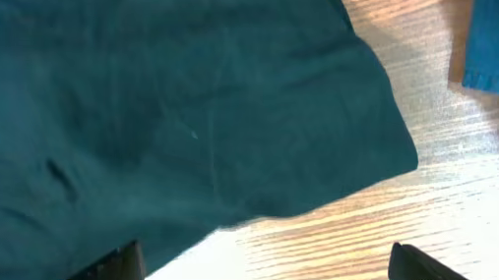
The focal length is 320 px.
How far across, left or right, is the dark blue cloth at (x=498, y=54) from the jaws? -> right 13.1 cm
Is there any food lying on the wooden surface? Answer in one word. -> No
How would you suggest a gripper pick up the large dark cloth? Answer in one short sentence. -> Pinch the cloth at an edge or a raised fold and lift it gently.
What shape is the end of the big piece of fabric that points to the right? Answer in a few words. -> A blunt, rounded corner
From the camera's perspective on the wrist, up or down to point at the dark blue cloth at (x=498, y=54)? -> up
